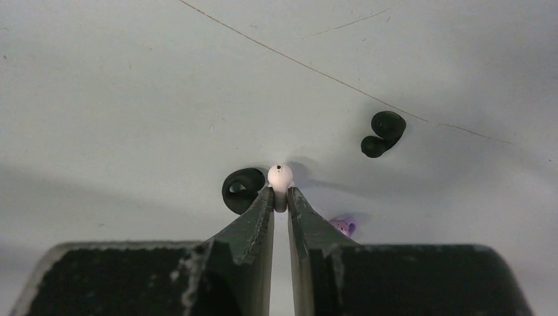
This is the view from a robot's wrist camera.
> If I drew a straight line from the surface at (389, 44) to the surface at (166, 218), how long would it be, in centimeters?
Around 14.9 centimeters, point to point.
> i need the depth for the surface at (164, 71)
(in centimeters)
Depth: 11.9 centimeters.
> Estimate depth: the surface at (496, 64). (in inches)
It's about 5.8 inches away.
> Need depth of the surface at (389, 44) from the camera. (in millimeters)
Around 131 millimeters.
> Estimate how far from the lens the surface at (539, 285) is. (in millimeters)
That's 319 millimeters.
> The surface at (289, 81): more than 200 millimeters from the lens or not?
no
